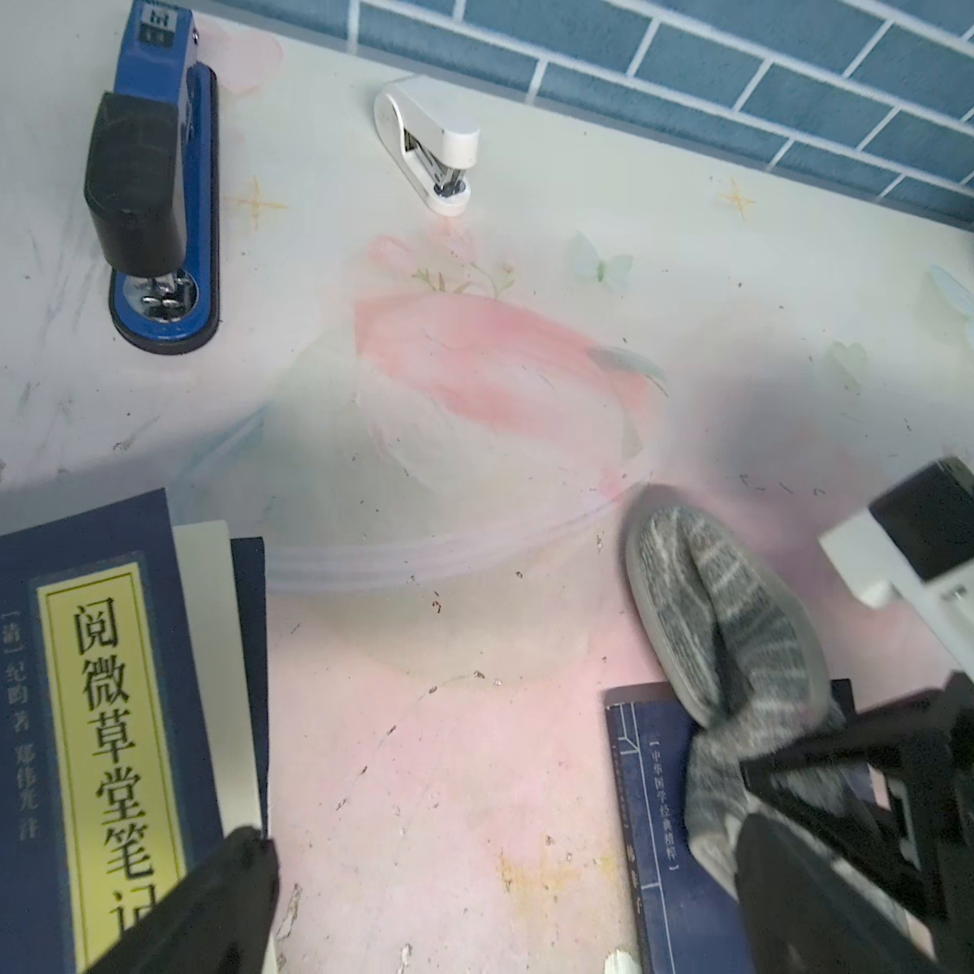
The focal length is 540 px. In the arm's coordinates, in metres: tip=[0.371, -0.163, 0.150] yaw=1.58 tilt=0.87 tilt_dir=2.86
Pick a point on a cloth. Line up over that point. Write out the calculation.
Cloth: at (723, 625)
Spot straight below the gripper: (393, 776)
Gap right in the picture ≈ 0.147 m
Gap up in the picture ≈ 0.060 m
Picture right, in the arm's axes = (cos(yaw), sin(yaw)) = (cos(1.58), sin(1.58)) = (-0.009, 1.000)
Picture up, in the arm's axes = (-sin(yaw), cos(yaw)) = (-1.000, -0.009)
Move = gap right * picture right + gap up * picture up = 0.147 * (-0.009, 1.000) + 0.060 * (-1.000, -0.009) = (-0.061, 0.146) m
New position = tip + move = (0.371, -0.163) + (-0.061, 0.146) = (0.310, -0.017) m
Distance to move = sqrt((-0.061)^2 + 0.146^2) = 0.158 m
Already lined up (within 0.02 m)? 0.158 >= 0.02, so no
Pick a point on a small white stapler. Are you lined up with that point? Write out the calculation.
Small white stapler: at (432, 144)
Spot straight below the gripper: (393, 776)
Gap right in the picture ≈ -0.005 m (as if seen from straight overhead; perspective puts the point's pixel right of the landing spot)
Gap up in the picture ≈ 0.278 m
Picture right, in the arm's axes = (cos(yaw), sin(yaw)) = (cos(1.58), sin(1.58)) = (-0.009, 1.000)
Picture up, in the arm's axes = (-sin(yaw), cos(yaw)) = (-1.000, -0.009)
Move = gap right * picture right + gap up * picture up = -0.005 * (-0.009, 1.000) + 0.278 * (-1.000, -0.009) = (-0.278, -0.008) m
New position = tip + move = (0.371, -0.163) + (-0.278, -0.008) = (0.093, -0.171) m
Distance to move = sqrt((-0.278)^2 + (-0.008)^2) = 0.278 m
Lined up (within 0.02 m)? 0.278 >= 0.02, so no
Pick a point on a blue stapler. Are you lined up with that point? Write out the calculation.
Blue stapler: at (156, 195)
Spot straight below the gripper: (393, 776)
Gap right in the picture ≈ -0.104 m
Gap up in the picture ≈ 0.183 m
Picture right, in the arm's axes = (cos(yaw), sin(yaw)) = (cos(1.58), sin(1.58)) = (-0.009, 1.000)
Picture up, in the arm's axes = (-sin(yaw), cos(yaw)) = (-1.000, -0.009)
Move = gap right * picture right + gap up * picture up = -0.104 * (-0.009, 1.000) + 0.183 * (-1.000, -0.009) = (-0.182, -0.106) m
New position = tip + move = (0.371, -0.163) + (-0.182, -0.106) = (0.189, -0.269) m
Distance to move = sqrt((-0.182)^2 + (-0.106)^2) = 0.211 m
Lined up (within 0.02 m)? 0.211 >= 0.02, so no
